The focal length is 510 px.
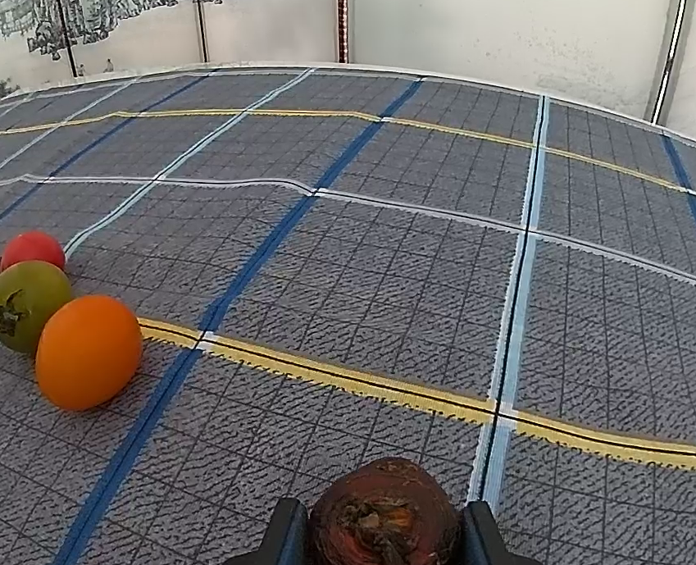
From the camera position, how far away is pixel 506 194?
0.247 meters

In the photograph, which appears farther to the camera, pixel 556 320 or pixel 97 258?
pixel 97 258

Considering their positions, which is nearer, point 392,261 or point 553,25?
point 392,261

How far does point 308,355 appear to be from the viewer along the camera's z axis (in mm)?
164

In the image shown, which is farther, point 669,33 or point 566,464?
point 669,33

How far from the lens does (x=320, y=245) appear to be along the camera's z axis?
0.213 m

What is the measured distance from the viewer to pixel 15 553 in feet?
0.357

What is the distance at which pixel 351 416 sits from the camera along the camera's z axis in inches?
5.67

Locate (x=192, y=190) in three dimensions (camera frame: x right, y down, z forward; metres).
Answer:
(-0.084, -0.052, 0.262)

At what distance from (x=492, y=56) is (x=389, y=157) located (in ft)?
1.719

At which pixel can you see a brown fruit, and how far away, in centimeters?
[385,535], 9.5 centimeters

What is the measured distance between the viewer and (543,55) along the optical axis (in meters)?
0.650

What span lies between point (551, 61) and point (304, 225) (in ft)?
2.001

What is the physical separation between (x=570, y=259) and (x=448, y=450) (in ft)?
0.371

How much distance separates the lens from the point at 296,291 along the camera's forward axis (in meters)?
0.189

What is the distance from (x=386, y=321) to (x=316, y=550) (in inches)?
3.54

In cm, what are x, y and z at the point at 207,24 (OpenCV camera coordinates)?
(-31.9, -60.3, 101.6)

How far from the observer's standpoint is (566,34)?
0.617 meters
